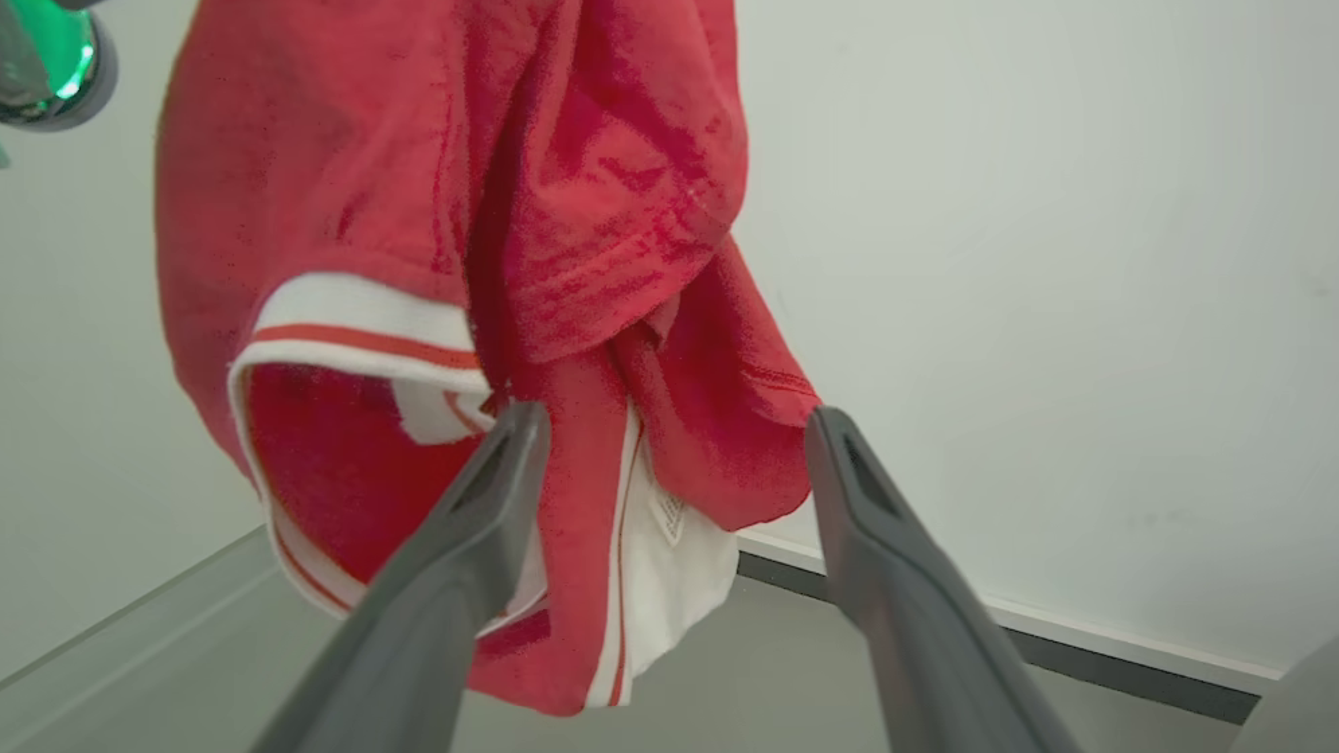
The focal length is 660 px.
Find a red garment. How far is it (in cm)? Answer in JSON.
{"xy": [451, 159], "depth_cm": 11.0}
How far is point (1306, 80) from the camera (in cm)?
42.5
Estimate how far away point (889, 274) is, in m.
0.605
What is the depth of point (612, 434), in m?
0.160
